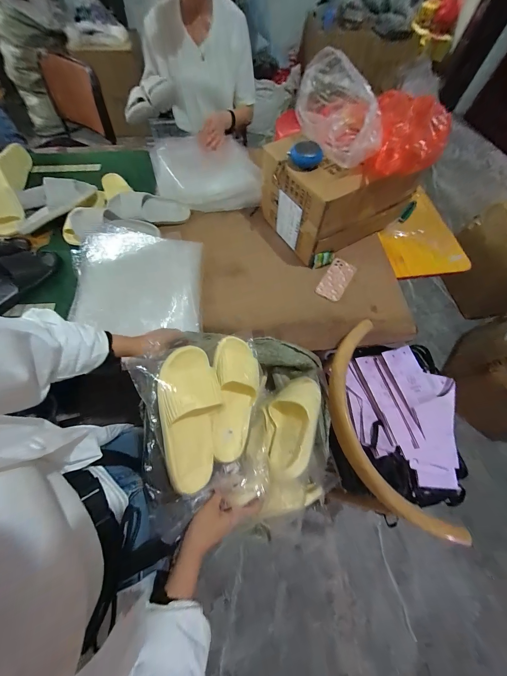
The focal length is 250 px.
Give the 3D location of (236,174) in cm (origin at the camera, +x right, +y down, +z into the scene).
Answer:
(-7.8, -74.3, 113.1)

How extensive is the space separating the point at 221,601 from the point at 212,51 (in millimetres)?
2004

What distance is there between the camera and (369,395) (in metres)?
0.748

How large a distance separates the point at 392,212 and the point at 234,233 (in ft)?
1.680

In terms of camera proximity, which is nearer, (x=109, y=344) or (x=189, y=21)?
(x=109, y=344)

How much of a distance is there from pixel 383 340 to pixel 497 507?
96.0 cm

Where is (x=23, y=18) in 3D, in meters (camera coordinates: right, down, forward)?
(-1.263, -1.752, 1.370)

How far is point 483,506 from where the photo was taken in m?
1.032

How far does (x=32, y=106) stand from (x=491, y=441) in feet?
11.073

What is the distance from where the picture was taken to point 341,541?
103.0cm

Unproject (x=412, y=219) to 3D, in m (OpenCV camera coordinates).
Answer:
(0.596, -0.443, 0.932)

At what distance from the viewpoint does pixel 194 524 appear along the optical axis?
408 mm

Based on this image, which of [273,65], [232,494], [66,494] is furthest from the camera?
[273,65]

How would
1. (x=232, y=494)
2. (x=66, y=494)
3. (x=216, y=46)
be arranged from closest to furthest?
1. (x=66, y=494)
2. (x=232, y=494)
3. (x=216, y=46)

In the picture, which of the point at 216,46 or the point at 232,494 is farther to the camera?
the point at 216,46

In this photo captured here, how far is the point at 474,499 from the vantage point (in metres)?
1.056

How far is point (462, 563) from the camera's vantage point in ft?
3.226

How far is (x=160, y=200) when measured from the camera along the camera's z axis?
2.765 ft

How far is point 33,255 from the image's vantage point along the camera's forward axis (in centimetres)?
74.4

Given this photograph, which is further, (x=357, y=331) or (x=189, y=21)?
(x=189, y=21)

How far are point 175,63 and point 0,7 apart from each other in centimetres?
138.6

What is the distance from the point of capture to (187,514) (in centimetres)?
41.7

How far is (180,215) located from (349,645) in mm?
1640
